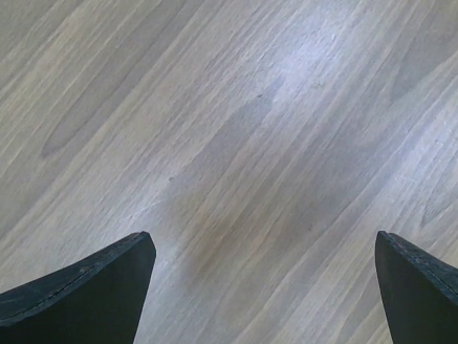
Operator: how far is the pale sheen located at (308, 74) away from the gripper tips
I need it in centimetres. Leave out the unit.
Robot: 14.4
